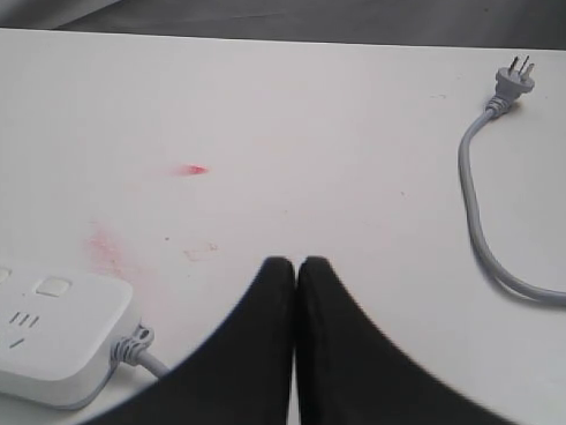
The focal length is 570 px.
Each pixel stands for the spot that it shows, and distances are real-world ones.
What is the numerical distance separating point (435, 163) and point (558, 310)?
0.163 metres

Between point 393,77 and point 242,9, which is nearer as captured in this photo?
point 393,77

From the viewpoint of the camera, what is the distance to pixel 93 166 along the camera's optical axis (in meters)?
0.490

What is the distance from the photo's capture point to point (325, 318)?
9.1cm

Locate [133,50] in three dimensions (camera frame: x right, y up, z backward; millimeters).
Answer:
(-187, 202, -699)

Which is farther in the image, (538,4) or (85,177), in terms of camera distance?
(538,4)

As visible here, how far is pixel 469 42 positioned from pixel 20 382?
1.139m

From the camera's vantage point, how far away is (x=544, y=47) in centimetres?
116.3

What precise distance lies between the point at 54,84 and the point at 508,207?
488 mm

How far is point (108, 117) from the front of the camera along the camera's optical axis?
56.1 centimetres

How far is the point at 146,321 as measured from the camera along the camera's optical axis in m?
0.352

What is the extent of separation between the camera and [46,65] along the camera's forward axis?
0.670 meters

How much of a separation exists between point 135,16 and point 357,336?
1340 mm

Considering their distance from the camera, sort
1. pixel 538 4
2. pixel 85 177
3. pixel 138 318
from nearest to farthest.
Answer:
1. pixel 138 318
2. pixel 85 177
3. pixel 538 4

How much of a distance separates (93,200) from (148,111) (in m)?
0.149

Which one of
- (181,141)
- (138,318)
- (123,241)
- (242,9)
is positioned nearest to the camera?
(138,318)

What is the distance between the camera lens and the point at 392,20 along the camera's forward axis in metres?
1.204

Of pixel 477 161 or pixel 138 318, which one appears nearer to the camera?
pixel 138 318

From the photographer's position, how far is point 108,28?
1.318 metres

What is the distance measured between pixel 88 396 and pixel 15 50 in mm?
560

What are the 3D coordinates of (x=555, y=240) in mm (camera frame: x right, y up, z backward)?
(186, -19, -392)

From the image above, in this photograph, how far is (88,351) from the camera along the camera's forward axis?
0.971 feet

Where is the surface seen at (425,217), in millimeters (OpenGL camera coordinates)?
(105, -4, -418)
